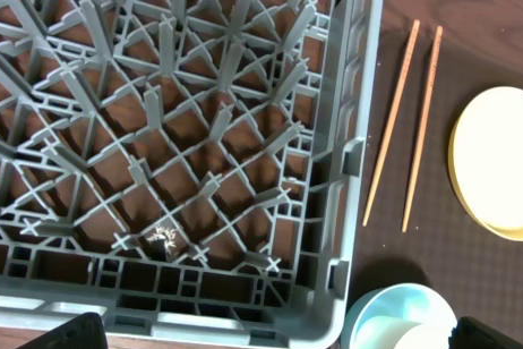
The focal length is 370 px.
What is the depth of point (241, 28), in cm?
35.0
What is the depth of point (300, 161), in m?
0.369
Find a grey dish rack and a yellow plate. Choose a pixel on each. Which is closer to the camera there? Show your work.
Grey dish rack: pixel (39, 253), depth ≈ 29.6 cm
Yellow plate: pixel (508, 154), depth ≈ 45.1 cm
Comparison: 29.6 < 45.1
Closer to the camera: grey dish rack
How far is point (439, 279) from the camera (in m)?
0.412
